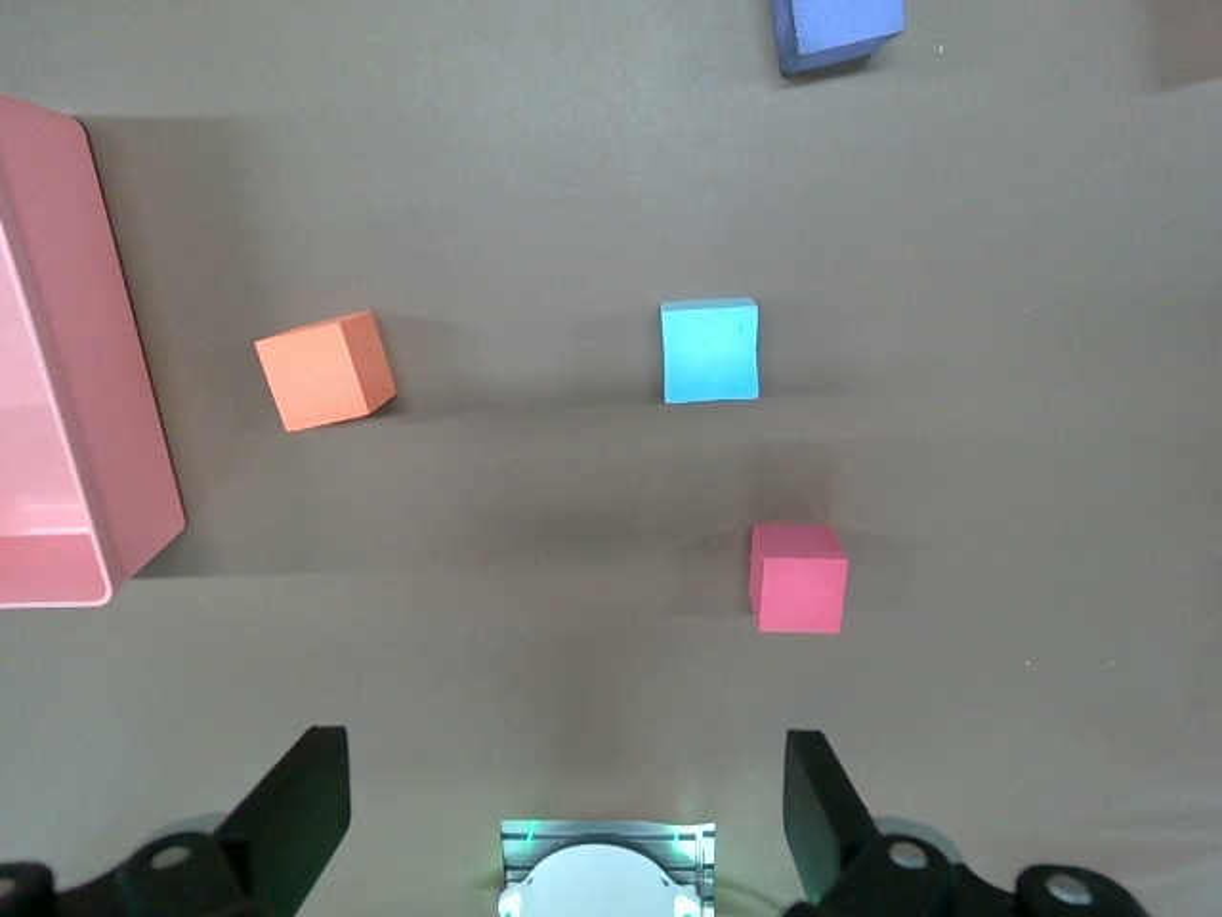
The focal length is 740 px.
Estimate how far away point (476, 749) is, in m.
0.647
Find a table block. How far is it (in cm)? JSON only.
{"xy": [711, 362], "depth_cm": 46.5}
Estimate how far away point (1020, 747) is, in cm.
62.4
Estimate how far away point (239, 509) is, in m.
0.579
